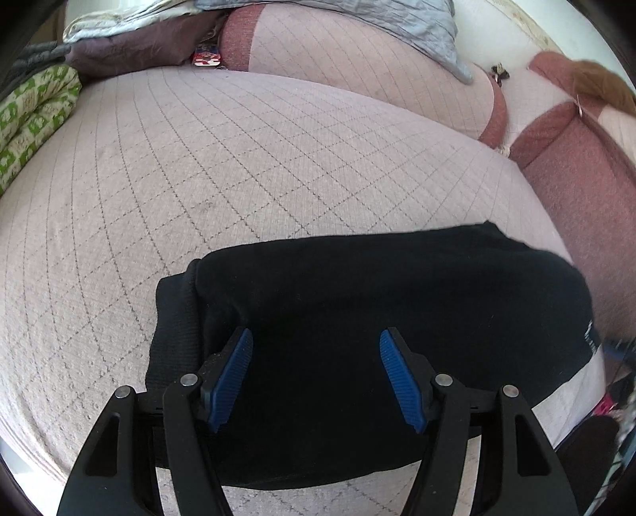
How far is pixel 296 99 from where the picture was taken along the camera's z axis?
0.995 feet

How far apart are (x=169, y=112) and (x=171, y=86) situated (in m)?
0.123

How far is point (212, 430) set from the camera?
0.055 m

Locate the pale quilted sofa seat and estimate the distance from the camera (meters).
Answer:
(238, 158), 0.202 meters

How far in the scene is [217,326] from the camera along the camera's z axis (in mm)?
115

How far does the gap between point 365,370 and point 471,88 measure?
663mm

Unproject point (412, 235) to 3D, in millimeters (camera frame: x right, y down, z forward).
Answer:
(80, -26, 192)

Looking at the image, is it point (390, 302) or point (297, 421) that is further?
point (390, 302)

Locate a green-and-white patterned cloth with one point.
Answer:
(31, 118)

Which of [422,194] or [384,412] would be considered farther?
[422,194]

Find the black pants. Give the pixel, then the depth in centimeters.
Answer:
(357, 317), 14.2 centimeters

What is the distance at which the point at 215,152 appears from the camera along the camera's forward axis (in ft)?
0.657

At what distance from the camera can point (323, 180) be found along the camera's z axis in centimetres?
21.2

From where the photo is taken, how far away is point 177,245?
14.4 cm

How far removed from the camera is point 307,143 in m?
0.239

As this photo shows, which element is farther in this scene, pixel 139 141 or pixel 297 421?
pixel 139 141

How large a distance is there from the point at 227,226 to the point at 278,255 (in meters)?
0.048

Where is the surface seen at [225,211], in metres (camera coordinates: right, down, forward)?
(-0.066, -0.040, 0.168)

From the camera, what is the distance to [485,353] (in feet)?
0.476

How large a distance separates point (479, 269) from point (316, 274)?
14.4 centimetres
